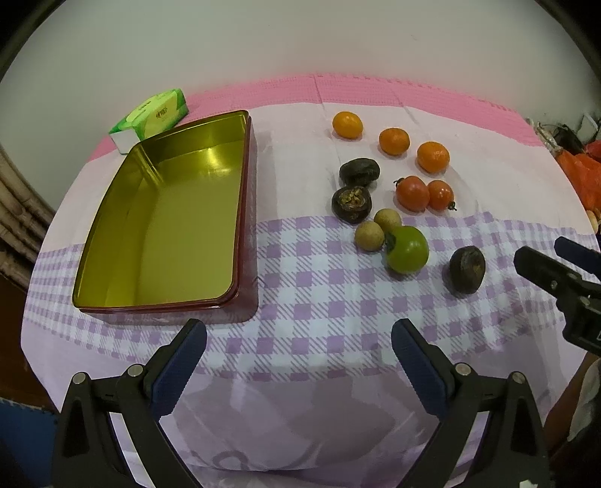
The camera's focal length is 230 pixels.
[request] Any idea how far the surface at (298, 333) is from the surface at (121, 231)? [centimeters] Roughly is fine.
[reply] It's about 24 centimeters.
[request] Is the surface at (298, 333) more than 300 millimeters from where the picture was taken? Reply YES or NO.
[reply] NO
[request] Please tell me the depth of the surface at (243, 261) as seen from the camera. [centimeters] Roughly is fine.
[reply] The surface at (243, 261) sits about 14 centimeters away.
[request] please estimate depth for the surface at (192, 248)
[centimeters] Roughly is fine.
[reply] Looks like 20 centimeters.
